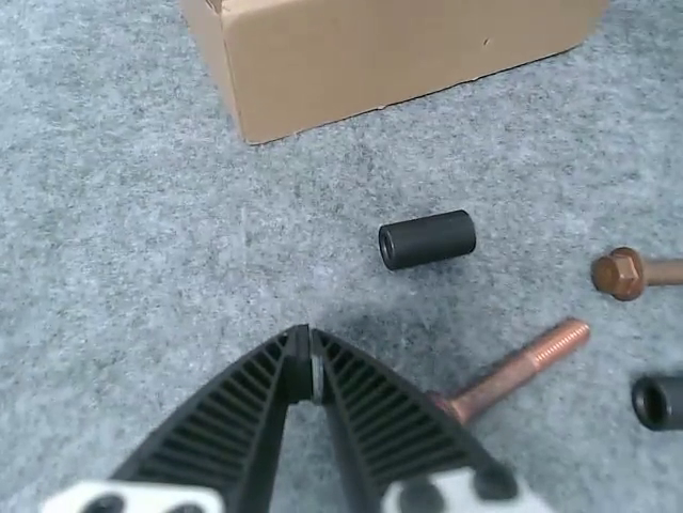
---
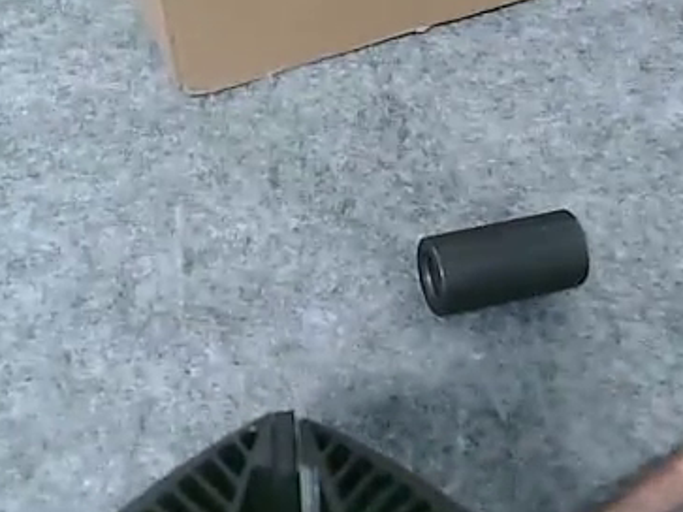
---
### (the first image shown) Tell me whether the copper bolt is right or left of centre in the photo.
right

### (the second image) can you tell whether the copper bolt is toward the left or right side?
right

